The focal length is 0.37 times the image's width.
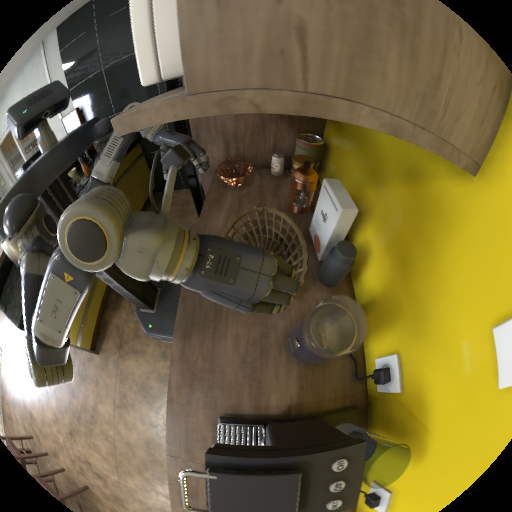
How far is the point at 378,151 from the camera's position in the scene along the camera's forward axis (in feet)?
1.098

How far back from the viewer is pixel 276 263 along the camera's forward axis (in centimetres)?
21.5

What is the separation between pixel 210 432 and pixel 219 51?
0.590 meters

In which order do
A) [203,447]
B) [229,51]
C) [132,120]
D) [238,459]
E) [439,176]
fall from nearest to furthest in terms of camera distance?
[229,51], [132,120], [238,459], [439,176], [203,447]

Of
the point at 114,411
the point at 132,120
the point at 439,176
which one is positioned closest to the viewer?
the point at 132,120

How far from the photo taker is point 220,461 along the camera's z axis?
0.133m

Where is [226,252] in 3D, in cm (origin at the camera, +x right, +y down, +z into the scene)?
(-3.0, -0.4, 19.3)

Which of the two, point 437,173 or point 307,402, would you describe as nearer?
point 437,173

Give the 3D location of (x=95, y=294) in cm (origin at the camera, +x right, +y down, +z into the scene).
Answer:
(-133.5, 32.0, 115.7)

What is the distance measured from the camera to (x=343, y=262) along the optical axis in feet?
1.346

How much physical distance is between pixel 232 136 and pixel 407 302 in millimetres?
843

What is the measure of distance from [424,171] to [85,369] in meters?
2.269

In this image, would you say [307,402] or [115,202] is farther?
[307,402]

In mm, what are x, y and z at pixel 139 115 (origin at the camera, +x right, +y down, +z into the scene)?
(-94, -113, 102)

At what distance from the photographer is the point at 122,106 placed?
117.9cm

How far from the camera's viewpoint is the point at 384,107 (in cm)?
9.1

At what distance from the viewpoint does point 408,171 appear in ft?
0.821

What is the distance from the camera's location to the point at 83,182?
40.98 inches

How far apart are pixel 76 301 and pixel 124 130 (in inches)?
6.80

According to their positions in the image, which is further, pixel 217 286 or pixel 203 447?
pixel 203 447

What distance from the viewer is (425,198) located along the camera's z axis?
8.61 inches

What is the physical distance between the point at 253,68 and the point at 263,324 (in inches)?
18.63

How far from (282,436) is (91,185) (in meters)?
0.688
